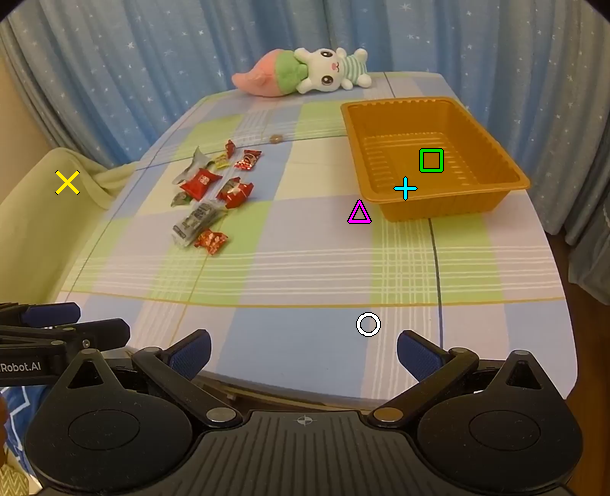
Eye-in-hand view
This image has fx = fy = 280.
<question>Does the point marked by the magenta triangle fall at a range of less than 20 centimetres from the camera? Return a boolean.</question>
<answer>False</answer>
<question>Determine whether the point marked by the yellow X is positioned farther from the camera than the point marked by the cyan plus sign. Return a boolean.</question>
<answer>True</answer>
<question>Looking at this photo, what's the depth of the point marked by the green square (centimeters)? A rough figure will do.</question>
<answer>41</answer>
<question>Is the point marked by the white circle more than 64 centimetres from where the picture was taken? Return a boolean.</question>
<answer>False</answer>
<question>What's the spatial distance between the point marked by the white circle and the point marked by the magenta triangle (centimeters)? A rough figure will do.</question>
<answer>16</answer>
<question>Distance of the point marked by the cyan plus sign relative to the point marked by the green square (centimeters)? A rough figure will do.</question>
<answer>9</answer>
